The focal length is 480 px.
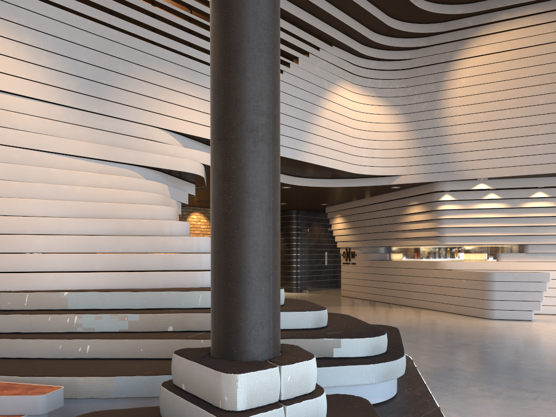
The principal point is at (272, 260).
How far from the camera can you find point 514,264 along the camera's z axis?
999 cm

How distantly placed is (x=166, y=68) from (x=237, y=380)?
17.2ft

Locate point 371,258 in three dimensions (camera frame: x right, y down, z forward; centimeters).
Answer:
(266, -6, 1284)

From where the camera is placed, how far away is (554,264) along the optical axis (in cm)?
979

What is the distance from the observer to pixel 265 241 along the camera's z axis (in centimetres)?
244

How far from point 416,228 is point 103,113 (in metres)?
7.44

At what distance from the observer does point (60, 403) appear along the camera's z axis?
314cm

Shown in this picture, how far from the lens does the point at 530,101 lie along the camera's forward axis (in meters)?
8.77

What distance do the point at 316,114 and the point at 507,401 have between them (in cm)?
616

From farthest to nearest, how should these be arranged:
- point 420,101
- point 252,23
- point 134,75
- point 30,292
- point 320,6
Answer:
point 420,101 > point 320,6 > point 134,75 > point 30,292 > point 252,23

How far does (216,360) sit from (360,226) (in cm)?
1102

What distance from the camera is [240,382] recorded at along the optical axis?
2149 mm

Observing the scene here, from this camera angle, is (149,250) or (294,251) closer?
(149,250)

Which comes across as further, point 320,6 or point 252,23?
point 320,6

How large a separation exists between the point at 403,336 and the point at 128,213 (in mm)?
4396

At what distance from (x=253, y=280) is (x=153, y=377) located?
1525 mm

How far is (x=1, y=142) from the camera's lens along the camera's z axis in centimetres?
476

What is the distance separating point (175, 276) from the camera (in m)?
4.78

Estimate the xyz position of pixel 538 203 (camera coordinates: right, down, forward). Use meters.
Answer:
(5.22, -1.12, 9.39)

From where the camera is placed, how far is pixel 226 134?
7.92 ft

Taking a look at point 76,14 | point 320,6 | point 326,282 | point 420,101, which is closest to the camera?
point 76,14

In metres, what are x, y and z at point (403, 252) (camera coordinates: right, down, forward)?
(3.30, -0.20, 12.07)

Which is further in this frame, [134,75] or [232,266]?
[134,75]
